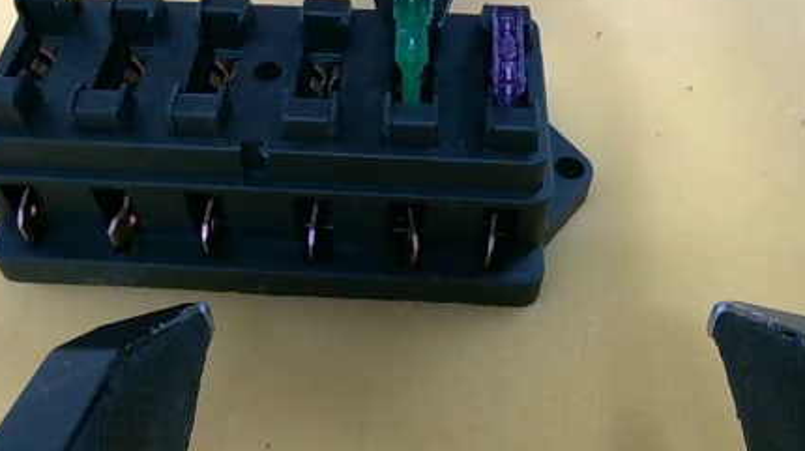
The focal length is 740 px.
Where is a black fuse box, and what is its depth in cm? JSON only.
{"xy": [219, 141], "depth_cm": 11.0}
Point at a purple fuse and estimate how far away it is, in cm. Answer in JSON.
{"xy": [508, 70], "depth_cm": 11.0}
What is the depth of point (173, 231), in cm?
12.2
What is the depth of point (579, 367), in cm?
11.8
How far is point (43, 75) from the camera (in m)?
0.121
